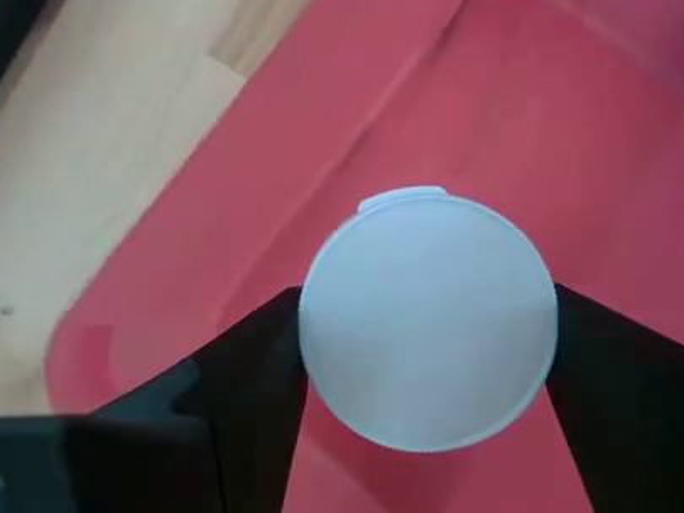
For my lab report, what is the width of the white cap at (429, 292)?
approx. 4.4 centimetres
